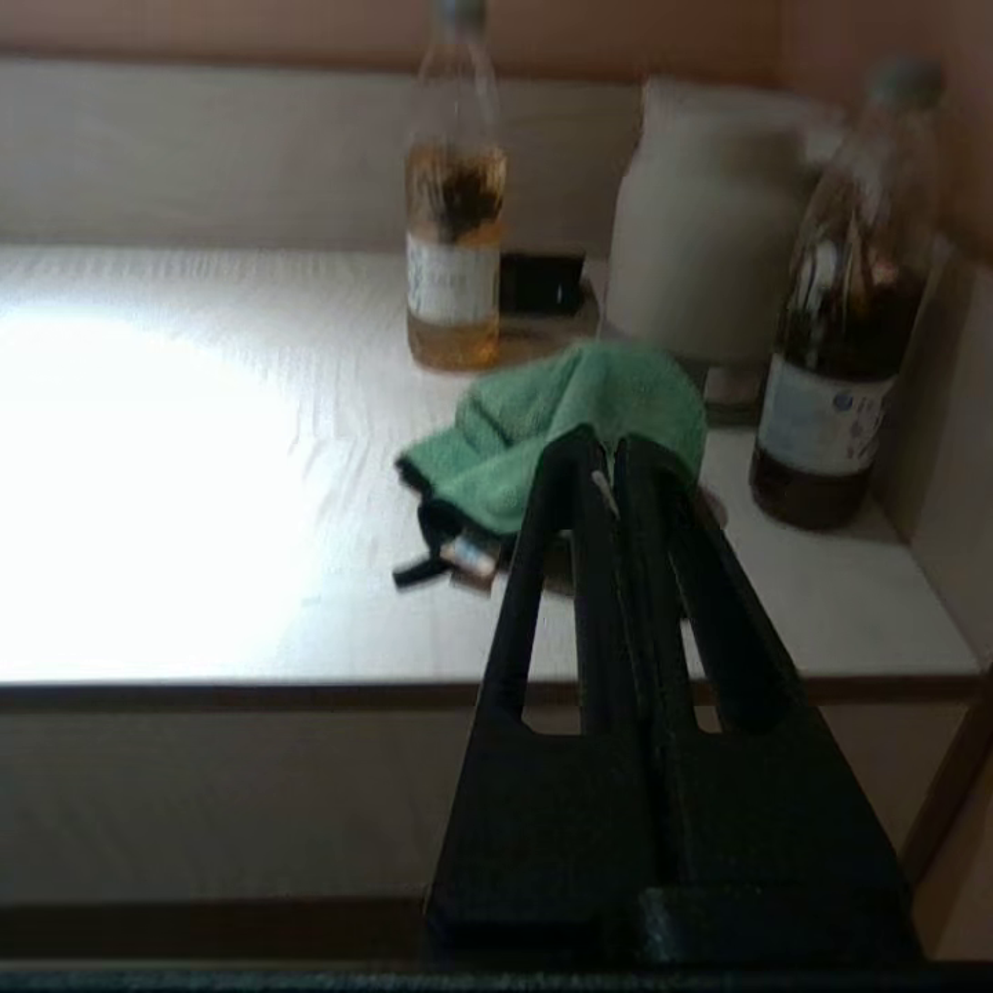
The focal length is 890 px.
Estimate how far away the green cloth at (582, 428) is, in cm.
48.1
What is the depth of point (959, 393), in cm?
42.2
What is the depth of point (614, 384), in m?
0.450
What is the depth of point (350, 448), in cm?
53.0
